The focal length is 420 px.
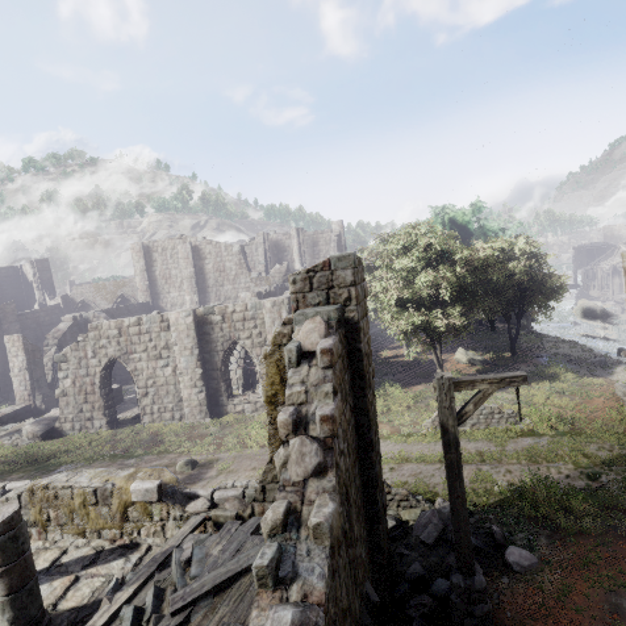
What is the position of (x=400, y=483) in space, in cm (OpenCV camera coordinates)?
(266, 504, 1268)

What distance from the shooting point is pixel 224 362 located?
22.6 metres

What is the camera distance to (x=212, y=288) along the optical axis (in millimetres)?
43416

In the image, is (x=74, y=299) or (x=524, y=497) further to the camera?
(x=74, y=299)

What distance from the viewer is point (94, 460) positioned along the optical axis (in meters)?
20.1

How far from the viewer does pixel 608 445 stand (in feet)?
42.8

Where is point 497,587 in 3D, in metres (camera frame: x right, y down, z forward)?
(3.82, 5.60, 8.66)

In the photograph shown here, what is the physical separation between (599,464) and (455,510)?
7.74 metres

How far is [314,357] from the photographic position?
6904 mm

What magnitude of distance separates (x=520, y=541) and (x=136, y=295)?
4234cm

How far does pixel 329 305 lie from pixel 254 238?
45090mm

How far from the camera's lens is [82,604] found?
8524mm

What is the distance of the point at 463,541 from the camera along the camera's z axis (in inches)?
290

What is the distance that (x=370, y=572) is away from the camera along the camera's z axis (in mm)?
8080

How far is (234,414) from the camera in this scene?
22.5 meters

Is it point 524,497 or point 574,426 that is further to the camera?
point 574,426

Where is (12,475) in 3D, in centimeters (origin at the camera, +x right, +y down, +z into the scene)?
(-1287, 695, 2013)

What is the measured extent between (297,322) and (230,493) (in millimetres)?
4887

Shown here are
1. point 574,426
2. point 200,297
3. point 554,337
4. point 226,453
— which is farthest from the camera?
point 200,297

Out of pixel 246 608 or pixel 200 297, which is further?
pixel 200 297

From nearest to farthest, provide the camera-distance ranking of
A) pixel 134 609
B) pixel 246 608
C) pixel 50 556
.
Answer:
pixel 246 608 < pixel 134 609 < pixel 50 556

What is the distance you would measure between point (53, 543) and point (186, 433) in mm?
10556

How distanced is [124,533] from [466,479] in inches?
358
